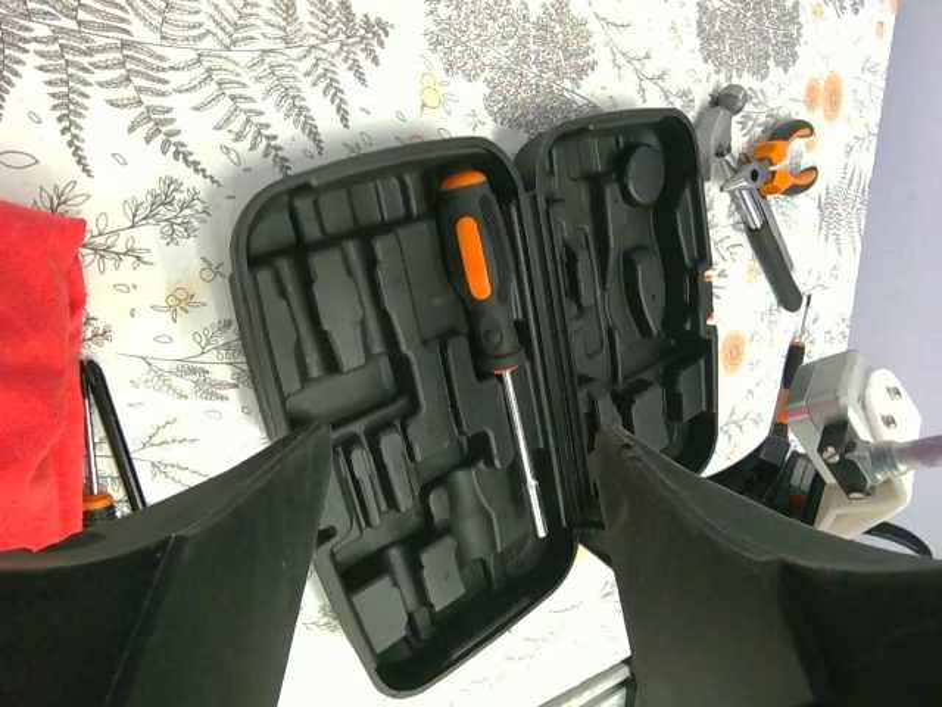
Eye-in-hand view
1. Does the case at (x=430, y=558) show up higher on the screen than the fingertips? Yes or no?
no
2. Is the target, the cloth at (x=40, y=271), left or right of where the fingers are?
left
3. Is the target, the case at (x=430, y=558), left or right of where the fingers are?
left
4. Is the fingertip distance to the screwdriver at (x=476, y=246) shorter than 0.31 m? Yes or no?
yes
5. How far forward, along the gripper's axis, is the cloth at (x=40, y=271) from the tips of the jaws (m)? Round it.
about 0.05 m
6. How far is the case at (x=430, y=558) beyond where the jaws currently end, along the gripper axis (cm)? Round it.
about 3 cm
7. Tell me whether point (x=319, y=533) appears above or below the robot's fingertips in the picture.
below
